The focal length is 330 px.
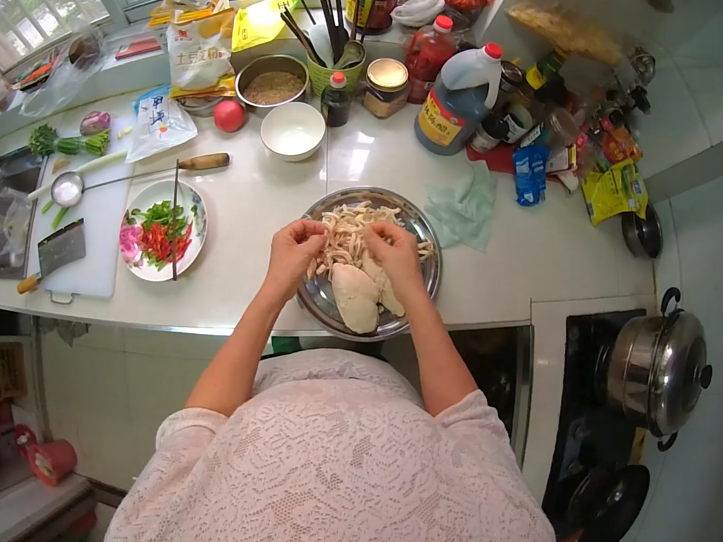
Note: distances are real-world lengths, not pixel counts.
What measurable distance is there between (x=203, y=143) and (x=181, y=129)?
63mm

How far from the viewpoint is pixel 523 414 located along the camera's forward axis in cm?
63.9

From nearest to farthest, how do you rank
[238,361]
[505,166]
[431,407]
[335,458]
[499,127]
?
[335,458]
[238,361]
[431,407]
[499,127]
[505,166]

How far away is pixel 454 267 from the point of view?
25.50 inches

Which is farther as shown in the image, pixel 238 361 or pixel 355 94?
pixel 355 94

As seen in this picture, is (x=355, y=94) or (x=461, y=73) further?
(x=355, y=94)

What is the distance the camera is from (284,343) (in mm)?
1326

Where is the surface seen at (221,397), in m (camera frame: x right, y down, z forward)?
(-0.169, 0.156, 0.351)

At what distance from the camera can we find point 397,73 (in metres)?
0.577

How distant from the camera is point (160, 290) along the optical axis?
0.558 m

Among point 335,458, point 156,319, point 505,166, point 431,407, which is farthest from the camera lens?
point 505,166

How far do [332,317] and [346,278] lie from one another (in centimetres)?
8.5

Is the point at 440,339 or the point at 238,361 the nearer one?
the point at 238,361

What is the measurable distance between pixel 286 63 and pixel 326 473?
798 millimetres

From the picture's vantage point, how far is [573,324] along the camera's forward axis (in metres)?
0.671

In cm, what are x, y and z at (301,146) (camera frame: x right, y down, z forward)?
(-11.4, -24.1, 58.7)

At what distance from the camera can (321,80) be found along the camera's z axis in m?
0.571

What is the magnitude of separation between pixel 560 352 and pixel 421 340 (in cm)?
46.5

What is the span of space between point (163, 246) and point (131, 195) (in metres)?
0.177

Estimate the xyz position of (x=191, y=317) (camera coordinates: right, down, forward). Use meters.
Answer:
(-0.322, 0.089, 0.553)

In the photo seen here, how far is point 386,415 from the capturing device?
30.5cm

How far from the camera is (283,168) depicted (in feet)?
2.057

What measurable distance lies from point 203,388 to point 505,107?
78.7cm
